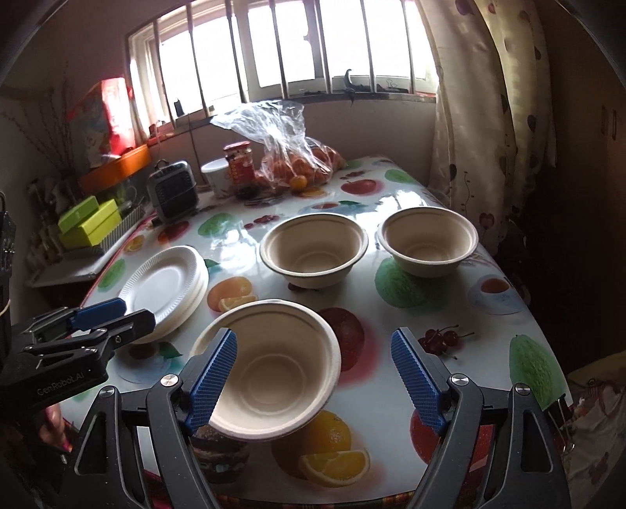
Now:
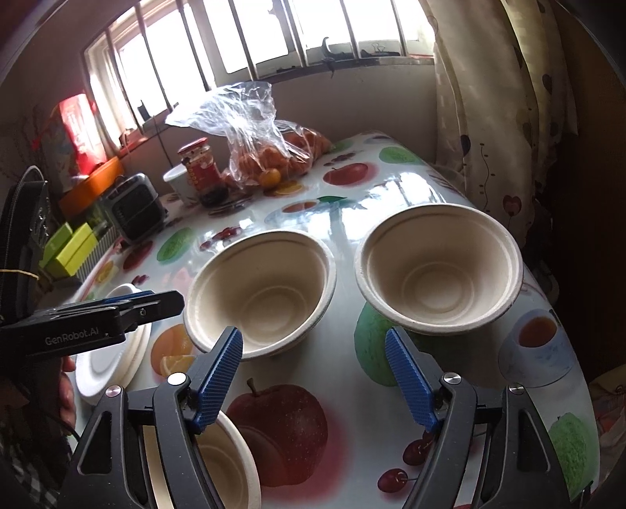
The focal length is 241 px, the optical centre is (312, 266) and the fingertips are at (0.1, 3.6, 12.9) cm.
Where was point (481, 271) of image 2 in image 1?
[454, 247]
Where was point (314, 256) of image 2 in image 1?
[351, 231]
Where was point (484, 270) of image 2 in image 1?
[456, 247]
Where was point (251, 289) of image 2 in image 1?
[300, 252]
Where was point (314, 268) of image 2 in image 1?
[349, 239]
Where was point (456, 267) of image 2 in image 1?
[438, 246]
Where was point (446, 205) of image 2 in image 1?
[432, 207]
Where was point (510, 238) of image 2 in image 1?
[472, 226]
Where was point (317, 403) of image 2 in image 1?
[355, 317]
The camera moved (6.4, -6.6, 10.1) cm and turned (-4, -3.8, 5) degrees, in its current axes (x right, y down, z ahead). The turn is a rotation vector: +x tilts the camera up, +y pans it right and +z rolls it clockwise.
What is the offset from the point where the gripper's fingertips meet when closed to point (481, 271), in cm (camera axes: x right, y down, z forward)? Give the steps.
Same point in image 1: (454, 247)
Lens distortion: too large to triangulate
Estimated depth ≈ 16.9 cm
Right of the camera ≈ 14.4 cm
Down from the camera ≈ 0.4 cm
From the fingertips = (right, down, depth) − fingertips = (14.4, 0.4, 16.9) − (0.1, 3.6, 12.9) = (14.3, -3.2, 4.0) cm
Between the fingers? no
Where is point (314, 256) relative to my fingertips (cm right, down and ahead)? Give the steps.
Same point in image 1: (351, 231)
Lens distortion: small
Without the rotation = (351, 231) rotated by (4, 3.8, -5) degrees = (364, 209)
Disparity in x = 364 − 314 = 50 px
Pixels from centre = 364 − 312 = 52 px
Depth = (focal length × move right − pixels from centre × move ahead) / disparity = (241 × 6.4 − 52 × 10.1) / 50 = (1542.4 − 525.2) / 50 = 1017.2 / 50 = 20.3 cm
Right of the camera = (x − centre x) × depth / focal length = (314 − 312) × 20.3 / 241 = 0.2 cm
Down from the camera = (y − centre y) × depth / focal length = (256 − 266) × 20.3 / 241 = -0.8 cm
From the fingertips = (right, down, depth) − fingertips = (0.2, -0.8, 20.3) − (0.1, 3.6, 12.9) = (0.1, -4.4, 7.4) cm
Between the fingers? no
